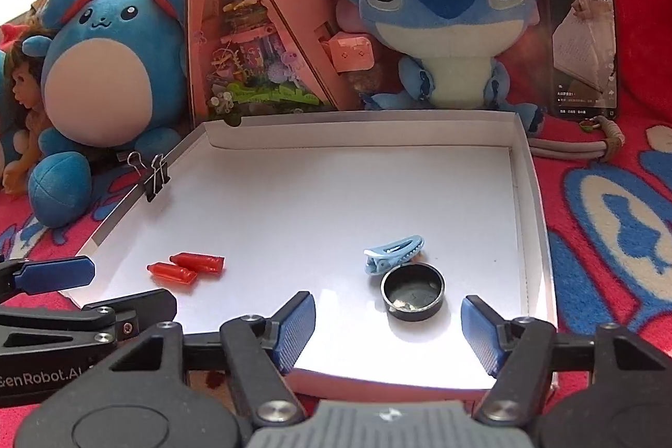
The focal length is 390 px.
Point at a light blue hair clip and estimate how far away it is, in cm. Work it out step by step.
Location: (394, 252)
Edge pixels: (365, 264), (422, 247)
Apparent size = sqrt((422 - 365)**2 + (264 - 247)**2) = 59 px
Real size ~ 3.5 cm
Depth = focal length * real size / apparent size = 390 * 3.5 / 59 = 23.1 cm
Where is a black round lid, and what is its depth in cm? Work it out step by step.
Location: (412, 288)
Edge pixels: (383, 299), (444, 285)
Apparent size = sqrt((444 - 383)**2 + (299 - 285)**2) = 63 px
Real size ~ 3.4 cm
Depth = focal length * real size / apparent size = 390 * 3.4 / 63 = 21.0 cm
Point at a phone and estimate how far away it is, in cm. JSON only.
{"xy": [583, 41], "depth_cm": 32.8}
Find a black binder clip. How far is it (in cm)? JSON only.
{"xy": [155, 182], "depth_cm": 28.8}
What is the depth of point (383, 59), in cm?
33.5
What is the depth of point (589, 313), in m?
0.187
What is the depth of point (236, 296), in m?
0.219
